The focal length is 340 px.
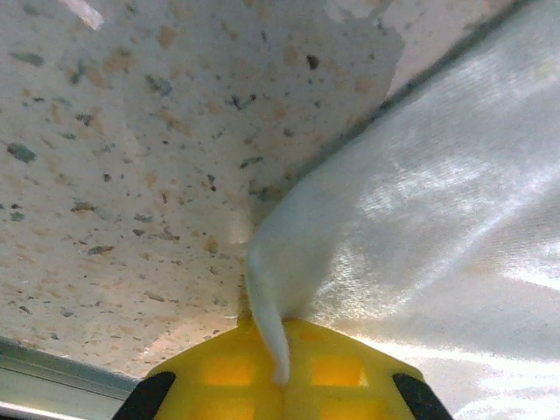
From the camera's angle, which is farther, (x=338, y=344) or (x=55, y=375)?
(x=55, y=375)

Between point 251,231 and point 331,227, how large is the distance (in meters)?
0.02

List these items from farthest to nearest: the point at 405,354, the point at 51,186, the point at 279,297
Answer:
the point at 405,354
the point at 279,297
the point at 51,186

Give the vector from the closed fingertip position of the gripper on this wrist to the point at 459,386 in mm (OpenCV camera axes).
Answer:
(62, 28, 25)

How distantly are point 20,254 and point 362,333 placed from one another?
81 mm

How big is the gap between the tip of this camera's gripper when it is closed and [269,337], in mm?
16

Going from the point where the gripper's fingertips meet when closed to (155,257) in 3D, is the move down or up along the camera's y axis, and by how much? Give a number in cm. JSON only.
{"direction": "up", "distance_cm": 2.4}

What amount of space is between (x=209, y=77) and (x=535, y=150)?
53mm

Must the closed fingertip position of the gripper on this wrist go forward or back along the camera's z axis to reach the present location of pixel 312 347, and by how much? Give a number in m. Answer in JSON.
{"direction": "back", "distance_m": 0.021}

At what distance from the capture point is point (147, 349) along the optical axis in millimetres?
96

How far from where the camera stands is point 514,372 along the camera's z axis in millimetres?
111

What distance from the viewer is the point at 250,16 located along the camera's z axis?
42mm

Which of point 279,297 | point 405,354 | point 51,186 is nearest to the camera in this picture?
point 51,186

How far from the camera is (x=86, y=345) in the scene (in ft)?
0.30

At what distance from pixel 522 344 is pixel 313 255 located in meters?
0.08

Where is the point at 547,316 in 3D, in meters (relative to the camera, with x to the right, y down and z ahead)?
(0.072, 0.029, 0.090)

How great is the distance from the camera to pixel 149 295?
0.08 meters

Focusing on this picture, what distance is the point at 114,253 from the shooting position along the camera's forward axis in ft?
0.23

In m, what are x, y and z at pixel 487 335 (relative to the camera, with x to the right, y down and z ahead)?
(0.059, 0.035, 0.095)

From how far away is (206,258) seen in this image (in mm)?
72

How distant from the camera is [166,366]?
0.07 meters

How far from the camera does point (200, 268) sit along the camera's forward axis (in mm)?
74

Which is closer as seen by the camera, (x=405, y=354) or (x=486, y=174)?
(x=486, y=174)

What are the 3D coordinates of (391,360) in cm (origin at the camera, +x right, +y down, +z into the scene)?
(2.2, 3.0, 6.7)

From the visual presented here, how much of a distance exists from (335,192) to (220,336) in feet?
0.14

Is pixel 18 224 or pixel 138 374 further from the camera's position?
pixel 138 374

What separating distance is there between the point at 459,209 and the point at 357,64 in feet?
0.12
